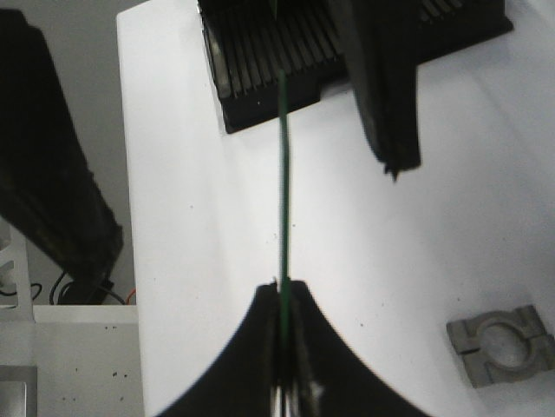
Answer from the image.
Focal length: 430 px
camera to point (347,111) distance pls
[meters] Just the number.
0.38
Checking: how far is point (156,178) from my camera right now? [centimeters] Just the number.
40
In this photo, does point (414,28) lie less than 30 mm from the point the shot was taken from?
no
